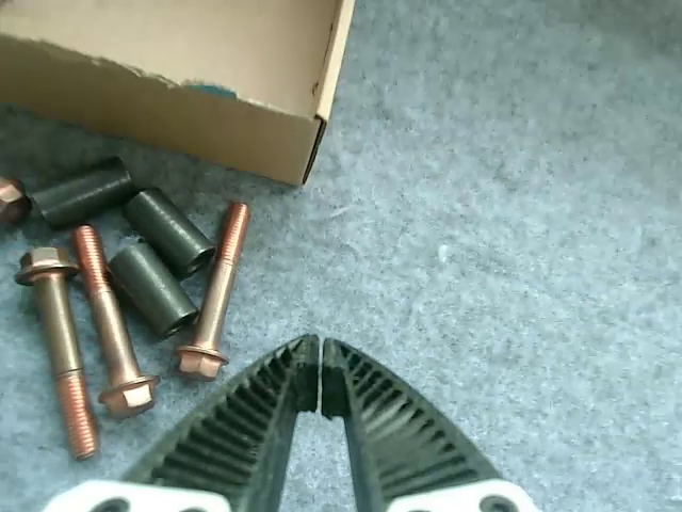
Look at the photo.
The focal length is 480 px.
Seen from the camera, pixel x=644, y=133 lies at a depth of 11.6 inches.
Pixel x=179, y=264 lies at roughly 7.3 inches from the camera.
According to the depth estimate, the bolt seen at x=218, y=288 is 7.4 inches from the camera.
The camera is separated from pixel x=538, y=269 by 9.5 inches.
